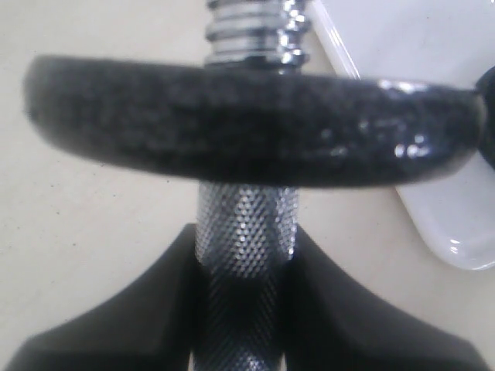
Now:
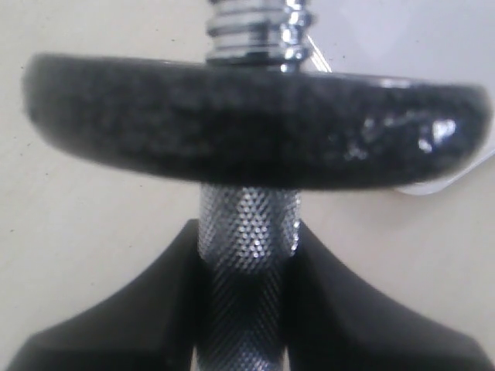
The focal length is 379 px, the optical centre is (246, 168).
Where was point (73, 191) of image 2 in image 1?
[136, 209]
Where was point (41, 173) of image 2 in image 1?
[110, 188]
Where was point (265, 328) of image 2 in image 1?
moved
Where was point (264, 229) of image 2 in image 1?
moved
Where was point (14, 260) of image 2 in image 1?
[74, 267]
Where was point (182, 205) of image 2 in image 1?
hidden
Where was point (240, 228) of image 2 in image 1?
moved
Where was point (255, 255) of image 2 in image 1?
moved
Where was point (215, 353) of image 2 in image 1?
moved
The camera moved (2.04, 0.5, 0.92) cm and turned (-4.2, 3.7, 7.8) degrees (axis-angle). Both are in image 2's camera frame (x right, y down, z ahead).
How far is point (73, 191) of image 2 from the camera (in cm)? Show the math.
Match in image 1: (136, 209)
Lens distortion: small
Corrected for the turn = (136, 209) rotated by (4.2, -3.7, -7.8) degrees = (115, 198)
Parallax in x = 115 - 73 = 42 px
Pixels from centre = 115 - 246 = -131 px
Depth = (focal length * move right - pixels from centre * move ahead) / parallax = (379 * 2.04 - (-131) * 0.92) / 42 = (773.16 - (-120.52)) / 42 = 893.68 / 42 = 21.3 cm
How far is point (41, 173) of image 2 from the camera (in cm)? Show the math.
Match in image 1: (110, 188)
Lens distortion: small
Corrected for the turn = (110, 188) rotated by (4.2, -3.7, -7.8) degrees = (84, 181)
Parallax in x = 84 - 41 = 43 px
Pixels from centre = 84 - 246 = -162 px
Depth = (focal length * move right - pixels from centre * move ahead) / parallax = (379 * 2.04 - (-162) * 0.92) / 43 = (773.16 - (-149.04)) / 43 = 922.2 / 43 = 21.4 cm
